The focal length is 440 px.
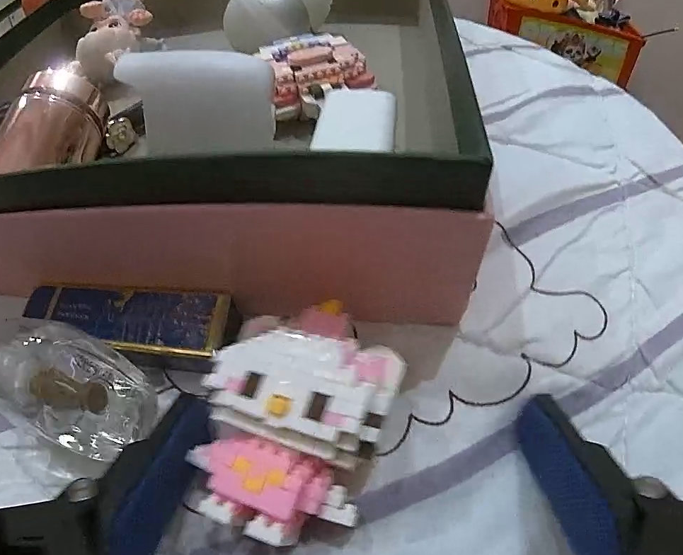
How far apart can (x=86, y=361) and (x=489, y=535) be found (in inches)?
4.46

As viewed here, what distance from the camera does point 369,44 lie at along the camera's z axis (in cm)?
22.8

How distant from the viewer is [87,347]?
10.4 cm

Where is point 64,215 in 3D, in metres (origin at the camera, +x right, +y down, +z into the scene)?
(-0.075, -0.017, 0.099)

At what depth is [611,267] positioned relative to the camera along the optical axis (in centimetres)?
13.4

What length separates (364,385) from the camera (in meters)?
0.093

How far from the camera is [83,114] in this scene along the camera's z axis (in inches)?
5.43

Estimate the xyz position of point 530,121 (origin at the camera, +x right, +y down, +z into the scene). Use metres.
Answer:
(0.087, -0.073, 0.181)

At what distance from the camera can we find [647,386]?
0.350 feet

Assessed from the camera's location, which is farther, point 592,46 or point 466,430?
point 592,46

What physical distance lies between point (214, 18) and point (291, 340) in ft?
0.869

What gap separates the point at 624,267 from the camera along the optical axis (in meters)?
0.133

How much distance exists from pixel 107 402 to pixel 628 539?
0.124 meters

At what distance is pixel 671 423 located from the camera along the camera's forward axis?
99mm

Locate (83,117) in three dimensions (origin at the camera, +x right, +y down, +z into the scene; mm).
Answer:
(-99, -61, 138)

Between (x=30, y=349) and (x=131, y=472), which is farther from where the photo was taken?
(x=30, y=349)

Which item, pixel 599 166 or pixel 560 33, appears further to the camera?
pixel 560 33

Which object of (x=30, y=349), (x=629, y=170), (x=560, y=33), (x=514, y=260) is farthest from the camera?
(x=560, y=33)

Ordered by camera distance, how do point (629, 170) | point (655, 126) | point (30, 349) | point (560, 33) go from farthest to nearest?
point (560, 33), point (655, 126), point (629, 170), point (30, 349)

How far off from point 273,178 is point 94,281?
0.076 m

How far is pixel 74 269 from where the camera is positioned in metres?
0.119

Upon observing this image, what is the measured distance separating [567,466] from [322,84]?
0.157 m

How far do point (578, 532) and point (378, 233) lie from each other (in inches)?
3.11
